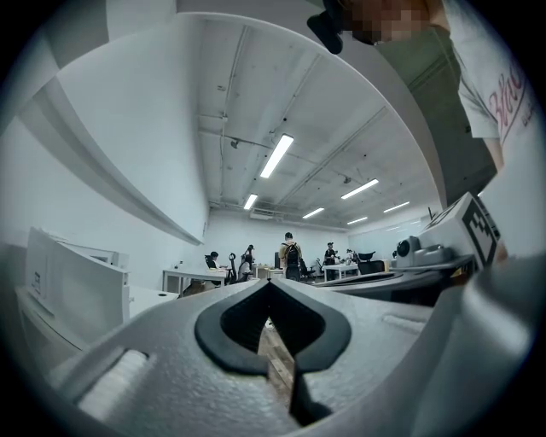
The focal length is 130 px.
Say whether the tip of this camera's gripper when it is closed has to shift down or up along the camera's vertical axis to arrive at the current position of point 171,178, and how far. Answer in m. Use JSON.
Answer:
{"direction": "up", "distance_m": 0.528}

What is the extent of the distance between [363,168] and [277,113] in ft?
10.214

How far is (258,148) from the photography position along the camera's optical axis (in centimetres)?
265.7

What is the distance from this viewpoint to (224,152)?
2.672 meters

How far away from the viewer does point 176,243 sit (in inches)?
83.88

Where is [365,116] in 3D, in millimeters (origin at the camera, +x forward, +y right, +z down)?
(1720, 1799, -1907)

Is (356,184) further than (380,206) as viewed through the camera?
No

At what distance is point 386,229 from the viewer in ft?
15.824

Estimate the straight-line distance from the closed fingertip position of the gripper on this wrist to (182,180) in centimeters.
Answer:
221.3

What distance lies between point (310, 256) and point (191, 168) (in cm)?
573.1

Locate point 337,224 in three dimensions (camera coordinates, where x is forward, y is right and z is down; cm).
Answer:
(632.3, 354.0, 35.4)

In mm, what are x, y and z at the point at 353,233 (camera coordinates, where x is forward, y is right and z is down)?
(6108, 4424, 855)

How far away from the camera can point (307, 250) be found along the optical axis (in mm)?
5839

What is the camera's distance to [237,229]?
5.141m

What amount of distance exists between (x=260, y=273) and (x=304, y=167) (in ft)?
12.249

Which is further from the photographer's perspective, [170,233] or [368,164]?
[368,164]

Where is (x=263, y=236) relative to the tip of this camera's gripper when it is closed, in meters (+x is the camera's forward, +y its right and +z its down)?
(5.283, -0.304, 0.774)

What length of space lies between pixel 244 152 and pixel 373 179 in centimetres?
320.5

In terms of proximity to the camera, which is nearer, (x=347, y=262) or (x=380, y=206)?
(x=347, y=262)

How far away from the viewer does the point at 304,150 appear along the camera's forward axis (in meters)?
2.743

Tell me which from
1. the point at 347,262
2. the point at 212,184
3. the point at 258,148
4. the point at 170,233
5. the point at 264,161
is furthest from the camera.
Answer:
the point at 347,262

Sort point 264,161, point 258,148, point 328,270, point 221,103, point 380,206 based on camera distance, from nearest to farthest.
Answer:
point 221,103 < point 258,148 < point 264,161 < point 328,270 < point 380,206

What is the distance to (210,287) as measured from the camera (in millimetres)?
3433

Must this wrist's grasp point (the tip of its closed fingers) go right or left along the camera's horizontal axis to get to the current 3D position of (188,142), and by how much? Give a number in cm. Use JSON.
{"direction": "left", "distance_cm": 122.6}

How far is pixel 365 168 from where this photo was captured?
328.4cm

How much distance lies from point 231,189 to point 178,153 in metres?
2.802

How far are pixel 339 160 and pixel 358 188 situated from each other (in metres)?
0.919
